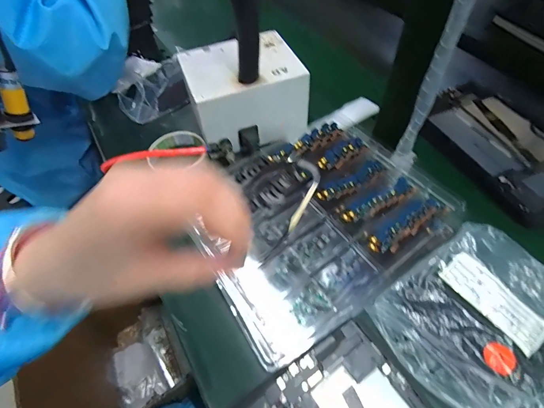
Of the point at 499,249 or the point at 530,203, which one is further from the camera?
the point at 530,203

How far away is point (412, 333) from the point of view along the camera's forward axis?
280 mm

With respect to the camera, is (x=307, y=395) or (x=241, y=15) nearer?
(x=307, y=395)

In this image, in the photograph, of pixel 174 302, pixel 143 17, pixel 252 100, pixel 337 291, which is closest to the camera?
pixel 337 291

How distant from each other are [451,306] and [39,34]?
0.57 m

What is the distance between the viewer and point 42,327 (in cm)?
19.3

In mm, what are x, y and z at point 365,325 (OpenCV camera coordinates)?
(89, 116, 303)

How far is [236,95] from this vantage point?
40.9cm

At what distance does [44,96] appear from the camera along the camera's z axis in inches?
19.42

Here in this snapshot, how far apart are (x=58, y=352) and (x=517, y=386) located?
91.7cm

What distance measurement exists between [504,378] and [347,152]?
0.28 meters

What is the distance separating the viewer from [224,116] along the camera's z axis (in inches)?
16.72

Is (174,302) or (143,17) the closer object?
(174,302)

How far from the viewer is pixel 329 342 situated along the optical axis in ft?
0.96

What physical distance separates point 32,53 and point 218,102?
23.8 cm

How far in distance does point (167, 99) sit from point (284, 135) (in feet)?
0.73

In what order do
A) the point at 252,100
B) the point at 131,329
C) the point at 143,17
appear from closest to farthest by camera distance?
the point at 252,100 < the point at 143,17 < the point at 131,329

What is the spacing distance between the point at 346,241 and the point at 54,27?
45.2 cm

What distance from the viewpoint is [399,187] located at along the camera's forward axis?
1.293 ft

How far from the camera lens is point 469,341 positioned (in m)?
0.30

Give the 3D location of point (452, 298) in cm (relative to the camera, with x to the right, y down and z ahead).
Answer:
(18.2, 9.5, 32.1)

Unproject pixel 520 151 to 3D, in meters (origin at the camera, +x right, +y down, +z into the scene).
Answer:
(0.347, -0.074, 0.442)

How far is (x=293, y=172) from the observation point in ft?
1.30
